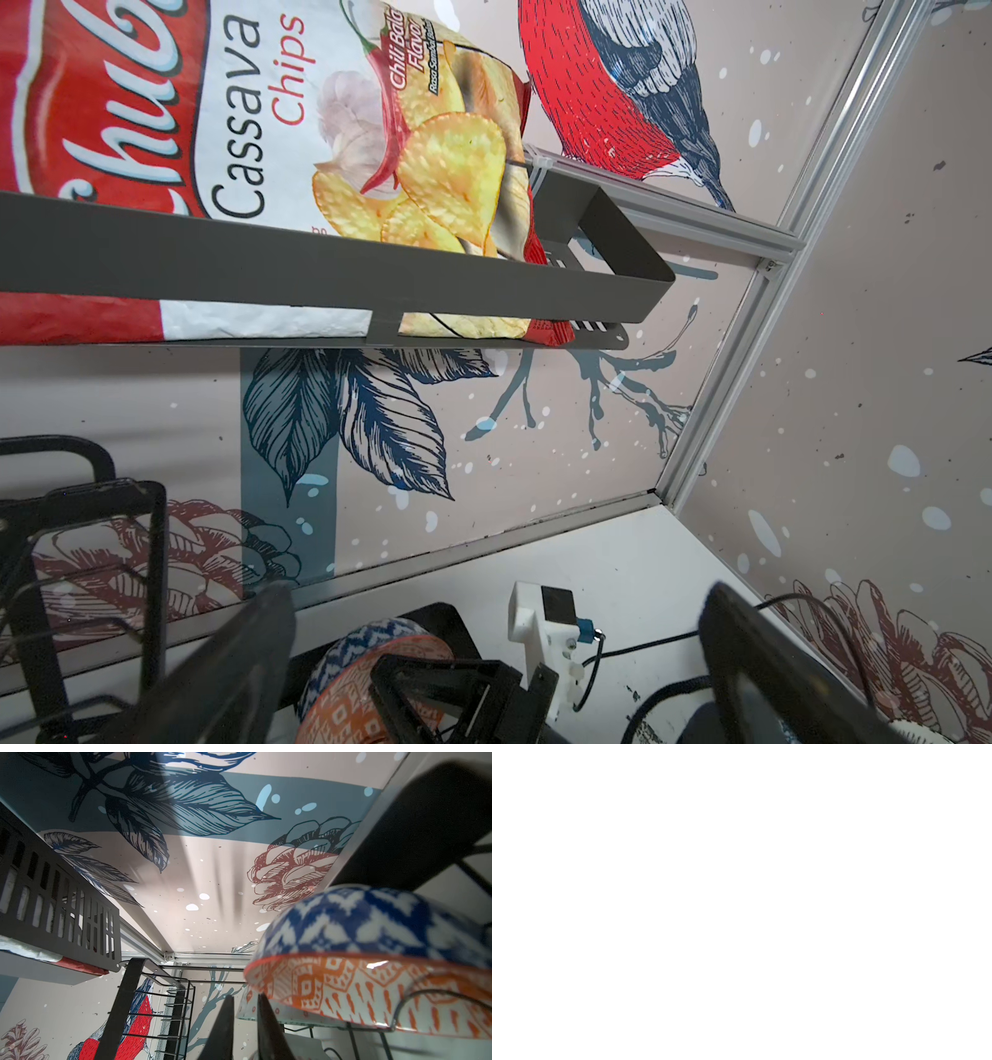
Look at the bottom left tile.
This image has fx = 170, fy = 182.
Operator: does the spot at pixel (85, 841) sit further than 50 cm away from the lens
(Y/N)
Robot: N
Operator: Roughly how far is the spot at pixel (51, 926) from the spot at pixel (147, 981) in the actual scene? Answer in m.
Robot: 0.584 m
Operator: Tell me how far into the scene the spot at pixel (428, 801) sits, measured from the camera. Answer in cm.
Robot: 6.2 cm
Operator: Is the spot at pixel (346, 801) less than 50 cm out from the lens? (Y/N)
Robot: Y
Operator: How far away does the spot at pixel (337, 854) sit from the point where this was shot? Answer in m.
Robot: 0.258 m
